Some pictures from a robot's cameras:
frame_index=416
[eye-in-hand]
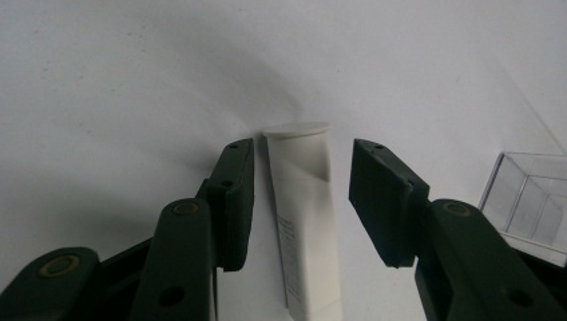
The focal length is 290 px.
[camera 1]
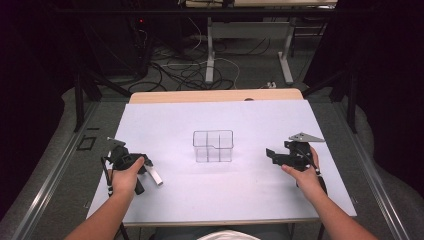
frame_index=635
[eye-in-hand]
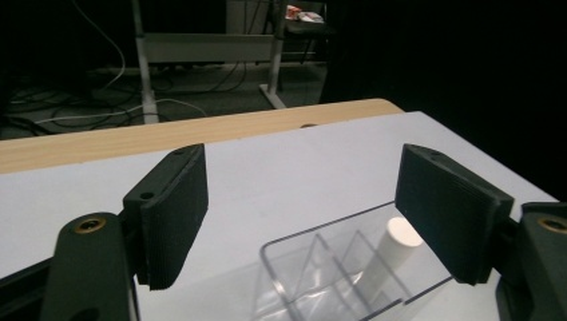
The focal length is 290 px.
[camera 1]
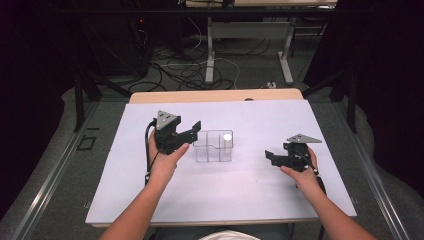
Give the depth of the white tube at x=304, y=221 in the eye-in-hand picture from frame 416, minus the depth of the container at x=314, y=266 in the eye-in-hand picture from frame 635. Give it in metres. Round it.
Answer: -0.10 m
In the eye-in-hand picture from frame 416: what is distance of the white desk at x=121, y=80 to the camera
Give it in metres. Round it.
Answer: 0.10 m
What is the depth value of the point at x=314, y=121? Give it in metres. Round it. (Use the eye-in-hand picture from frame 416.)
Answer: 0.14 m
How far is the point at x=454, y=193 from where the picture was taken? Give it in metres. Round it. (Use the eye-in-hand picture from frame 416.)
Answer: 0.19 m
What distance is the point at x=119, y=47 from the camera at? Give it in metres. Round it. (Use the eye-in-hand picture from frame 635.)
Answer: 1.78 m
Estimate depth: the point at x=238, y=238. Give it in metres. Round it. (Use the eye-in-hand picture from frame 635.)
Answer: 0.30 m
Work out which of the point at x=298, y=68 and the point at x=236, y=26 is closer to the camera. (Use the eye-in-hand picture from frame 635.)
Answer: The point at x=236, y=26
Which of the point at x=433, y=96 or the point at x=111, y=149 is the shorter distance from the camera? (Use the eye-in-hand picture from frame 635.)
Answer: The point at x=111, y=149
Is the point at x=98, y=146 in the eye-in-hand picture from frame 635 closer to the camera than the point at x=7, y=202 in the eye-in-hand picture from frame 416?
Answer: Nope
